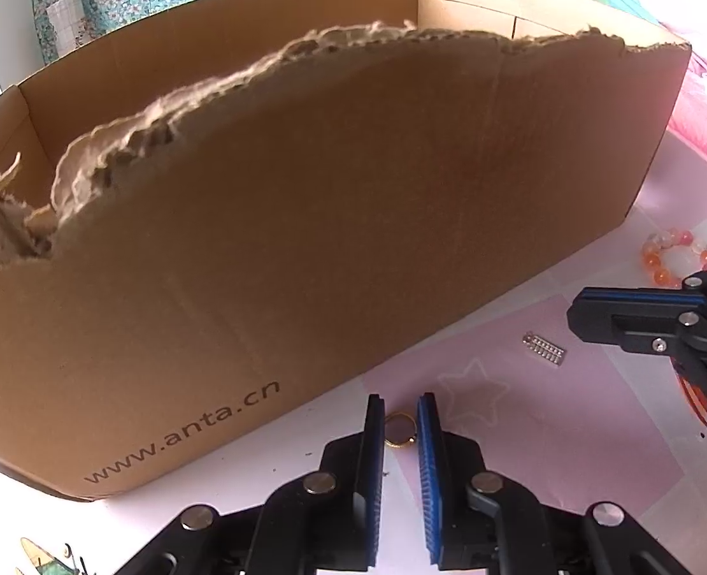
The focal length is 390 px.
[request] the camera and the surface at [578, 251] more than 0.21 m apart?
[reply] no
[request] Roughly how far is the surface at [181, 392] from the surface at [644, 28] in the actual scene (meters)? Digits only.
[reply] 0.227
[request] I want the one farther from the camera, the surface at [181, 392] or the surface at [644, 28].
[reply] surface at [644, 28]
